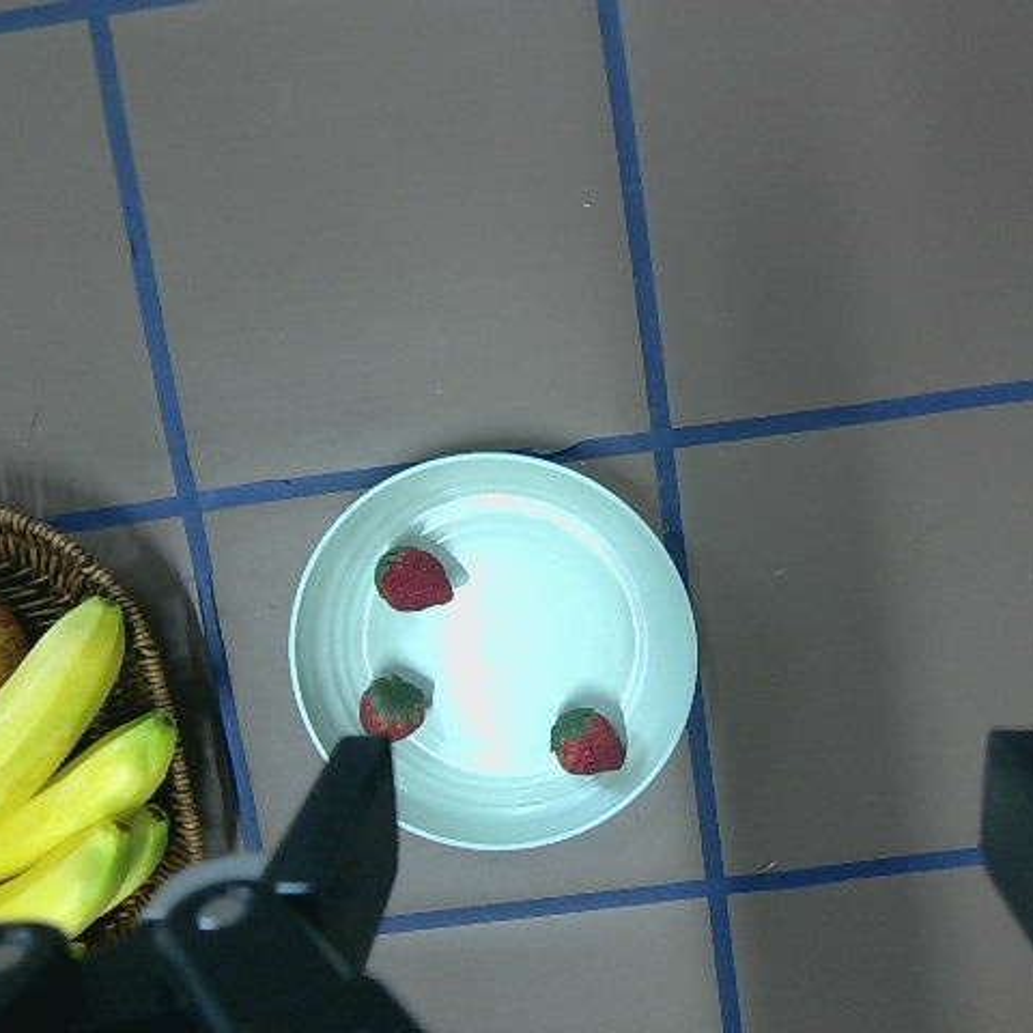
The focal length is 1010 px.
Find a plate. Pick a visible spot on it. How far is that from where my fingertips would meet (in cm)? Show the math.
Where the fingertips would meet: at (687, 756), depth ≈ 15.9 cm
Plate: at (534, 579), depth ≈ 49.6 cm
Forward = object depth - fingertip depth = 49.6 - 15.9 = 33.7 cm
Right of the fingertips ≈ -5.1 cm
Down from the fingertips ≈ -0.5 cm
Distance = sqrt(forward^2 + right^2 + down^2) = sqrt(33.7^2 + (-5.1)^2 + (-0.5)^2) = 34.1 cm
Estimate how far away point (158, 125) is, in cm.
46.9
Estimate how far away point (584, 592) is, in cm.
49.6
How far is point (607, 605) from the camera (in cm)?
49.7
